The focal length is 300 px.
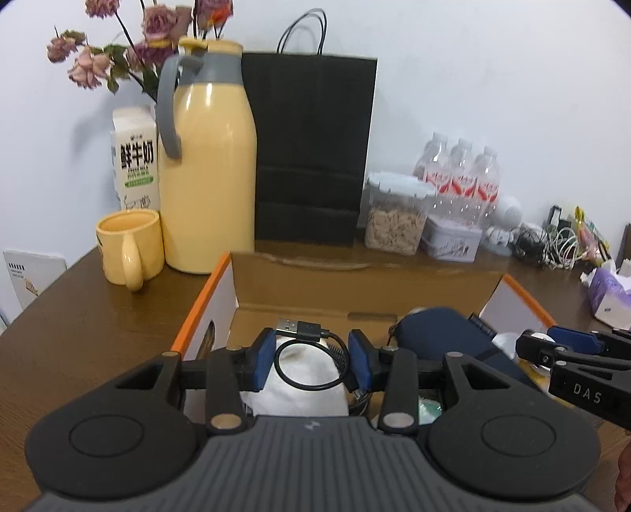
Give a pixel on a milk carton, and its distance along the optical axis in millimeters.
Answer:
[133, 157], 384 millimeters

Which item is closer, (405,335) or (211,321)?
(405,335)

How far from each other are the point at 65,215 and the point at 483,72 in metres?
1.102

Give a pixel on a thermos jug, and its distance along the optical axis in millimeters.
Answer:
[209,165], 325 millimeters

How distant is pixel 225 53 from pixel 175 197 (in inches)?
7.71

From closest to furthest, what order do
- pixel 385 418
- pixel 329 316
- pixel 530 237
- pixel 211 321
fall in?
1. pixel 385 418
2. pixel 211 321
3. pixel 329 316
4. pixel 530 237

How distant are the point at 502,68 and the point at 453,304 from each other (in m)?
0.560

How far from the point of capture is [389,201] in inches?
18.34

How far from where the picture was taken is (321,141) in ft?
1.456

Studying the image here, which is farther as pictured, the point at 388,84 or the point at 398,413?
the point at 388,84

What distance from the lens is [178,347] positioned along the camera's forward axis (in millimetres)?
163

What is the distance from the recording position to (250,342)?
27.7 cm

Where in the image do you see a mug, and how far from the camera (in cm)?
[130, 247], 29.2 cm

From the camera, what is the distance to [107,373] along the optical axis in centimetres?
20.8

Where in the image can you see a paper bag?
(312,150)

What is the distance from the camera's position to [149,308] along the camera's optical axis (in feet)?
0.986

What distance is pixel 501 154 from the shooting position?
54.1 centimetres

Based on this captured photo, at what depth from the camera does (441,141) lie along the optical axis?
514mm

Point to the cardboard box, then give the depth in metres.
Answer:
(354, 283), 0.310 metres

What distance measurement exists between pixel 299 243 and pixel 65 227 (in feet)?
2.261

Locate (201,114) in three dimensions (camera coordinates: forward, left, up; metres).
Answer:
(0.298, 0.131, 0.175)

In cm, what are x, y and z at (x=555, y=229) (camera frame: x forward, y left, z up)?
(56.1, -62.3, 8.6)
